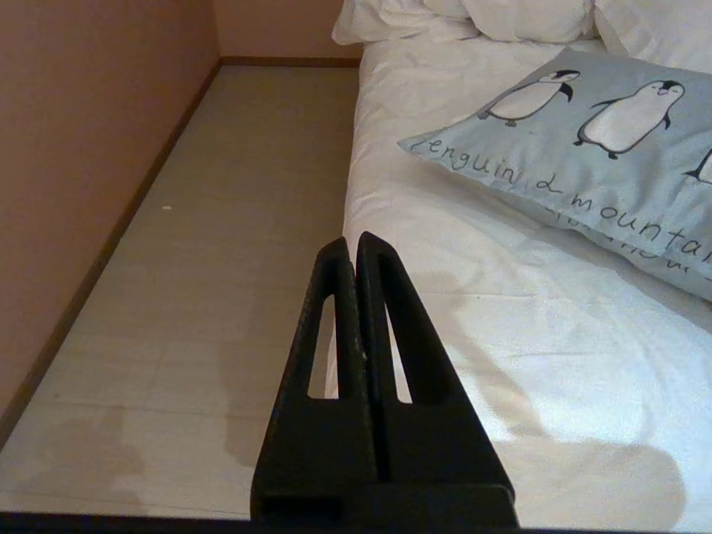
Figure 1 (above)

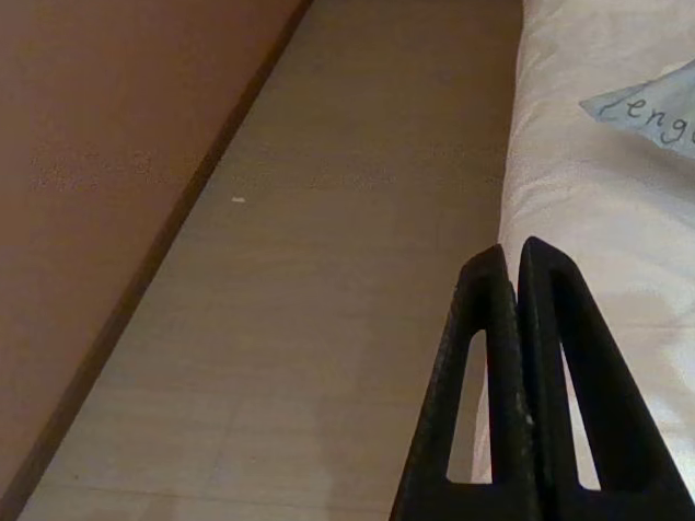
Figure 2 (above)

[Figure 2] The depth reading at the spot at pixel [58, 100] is 45.5 in.
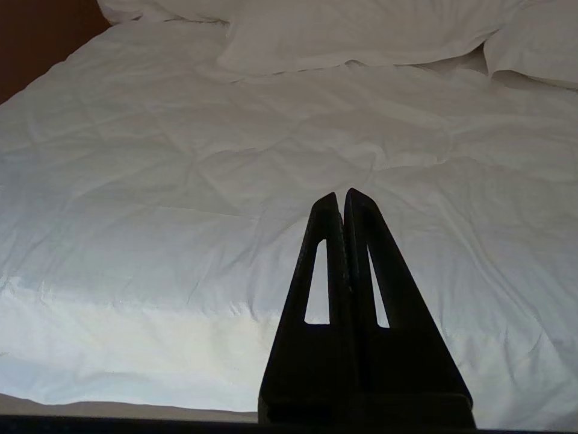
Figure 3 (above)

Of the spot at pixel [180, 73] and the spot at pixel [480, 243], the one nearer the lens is the spot at pixel [480, 243].
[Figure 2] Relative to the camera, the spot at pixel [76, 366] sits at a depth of 47.9 in.
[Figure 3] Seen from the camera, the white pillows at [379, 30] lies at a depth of 35.2 in.
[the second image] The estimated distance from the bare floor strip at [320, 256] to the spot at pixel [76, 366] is 18.4 in.
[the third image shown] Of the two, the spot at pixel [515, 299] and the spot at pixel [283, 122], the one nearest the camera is the spot at pixel [515, 299].
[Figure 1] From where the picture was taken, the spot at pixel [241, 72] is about 82.8 in away.
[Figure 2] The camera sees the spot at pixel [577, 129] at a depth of 27.8 in.
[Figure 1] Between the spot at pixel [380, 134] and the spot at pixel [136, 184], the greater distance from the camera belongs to the spot at pixel [136, 184].
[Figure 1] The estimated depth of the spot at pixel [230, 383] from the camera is 42.0 in.
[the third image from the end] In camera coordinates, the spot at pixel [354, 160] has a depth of 31.6 in.
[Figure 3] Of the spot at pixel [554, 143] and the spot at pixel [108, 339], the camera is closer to the spot at pixel [108, 339].
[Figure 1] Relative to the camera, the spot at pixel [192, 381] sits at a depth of 41.9 in.
